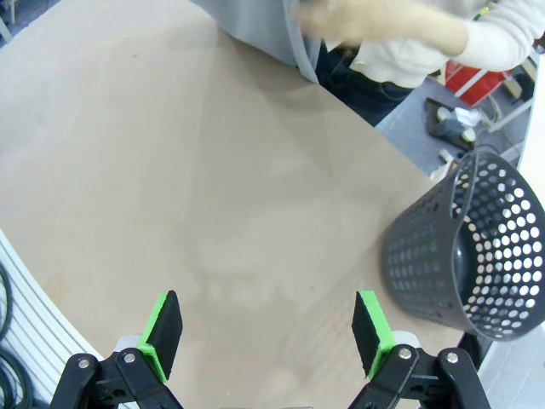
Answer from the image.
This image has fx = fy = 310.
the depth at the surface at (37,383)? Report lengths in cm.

about 43.9 centimeters

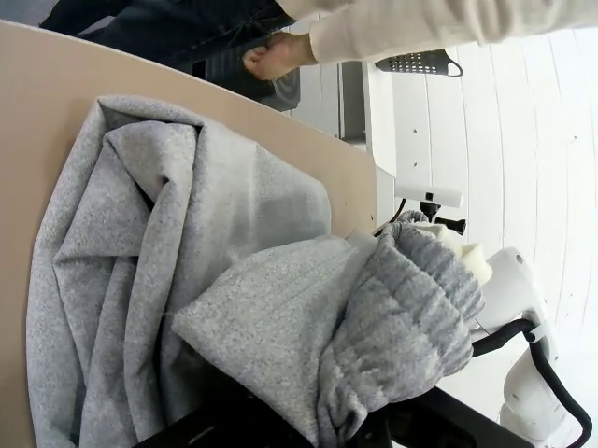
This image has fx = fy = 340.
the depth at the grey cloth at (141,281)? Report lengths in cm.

about 11.2 centimeters

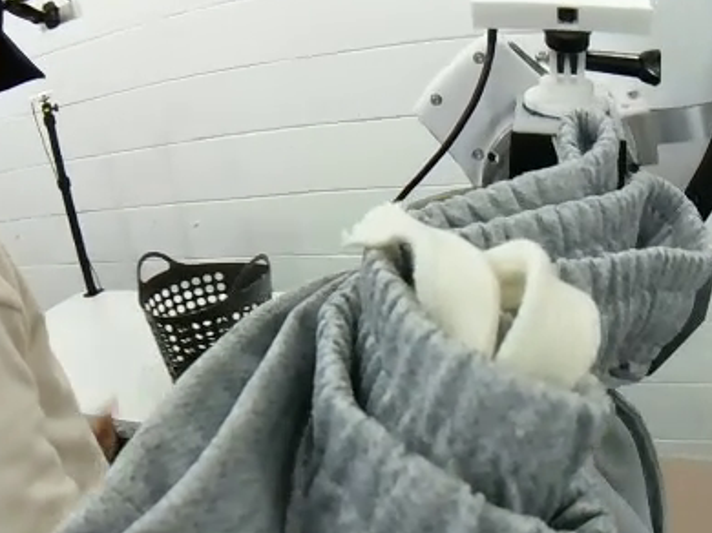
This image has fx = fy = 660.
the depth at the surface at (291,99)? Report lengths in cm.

about 180.5 centimeters

